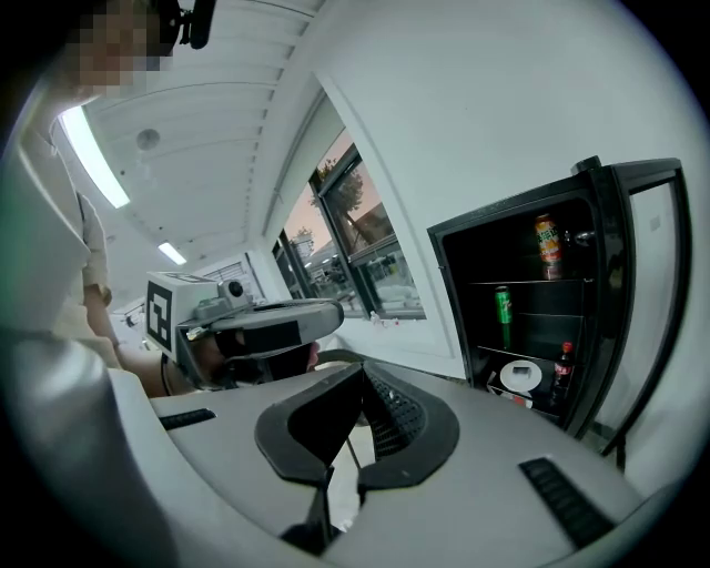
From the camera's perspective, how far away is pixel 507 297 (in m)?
0.422

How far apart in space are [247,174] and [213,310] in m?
2.921

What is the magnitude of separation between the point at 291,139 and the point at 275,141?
0.229m

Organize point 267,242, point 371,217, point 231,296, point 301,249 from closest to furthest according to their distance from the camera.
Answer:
point 231,296 < point 371,217 < point 301,249 < point 267,242

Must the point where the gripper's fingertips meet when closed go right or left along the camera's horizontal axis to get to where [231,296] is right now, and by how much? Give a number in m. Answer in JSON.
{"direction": "left", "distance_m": 0.123}

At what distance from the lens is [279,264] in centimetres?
356.6

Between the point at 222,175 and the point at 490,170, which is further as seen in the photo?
the point at 222,175

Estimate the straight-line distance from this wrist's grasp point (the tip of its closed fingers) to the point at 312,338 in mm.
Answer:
35

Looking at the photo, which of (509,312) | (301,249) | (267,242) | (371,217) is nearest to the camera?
(509,312)

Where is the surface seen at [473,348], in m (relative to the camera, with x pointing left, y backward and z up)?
(-0.331, -0.428, -0.197)

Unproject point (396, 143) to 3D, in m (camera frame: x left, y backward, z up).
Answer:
(-0.166, -0.660, 0.665)

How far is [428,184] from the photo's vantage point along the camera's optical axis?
0.655 m

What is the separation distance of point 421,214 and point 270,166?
2213mm

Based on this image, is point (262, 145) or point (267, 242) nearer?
point (262, 145)

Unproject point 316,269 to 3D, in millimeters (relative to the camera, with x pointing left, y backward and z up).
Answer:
(662, -2419, 202)

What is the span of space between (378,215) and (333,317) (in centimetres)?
132.1

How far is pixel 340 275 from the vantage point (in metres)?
2.036

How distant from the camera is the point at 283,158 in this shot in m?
1.662

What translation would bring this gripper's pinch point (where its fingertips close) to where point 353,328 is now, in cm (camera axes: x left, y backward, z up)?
(9.0, -179.6, -48.3)

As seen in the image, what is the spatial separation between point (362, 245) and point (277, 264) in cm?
280.8

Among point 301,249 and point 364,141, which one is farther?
point 301,249

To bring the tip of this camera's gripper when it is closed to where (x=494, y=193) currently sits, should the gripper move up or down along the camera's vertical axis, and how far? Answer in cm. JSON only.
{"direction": "up", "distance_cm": 38.0}

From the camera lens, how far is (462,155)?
19.77 inches

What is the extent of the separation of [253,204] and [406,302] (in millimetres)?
3095

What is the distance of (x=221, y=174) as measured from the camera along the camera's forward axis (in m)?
1.658

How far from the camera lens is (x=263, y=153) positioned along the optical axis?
1636 mm

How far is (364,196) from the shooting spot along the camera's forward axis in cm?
132.3
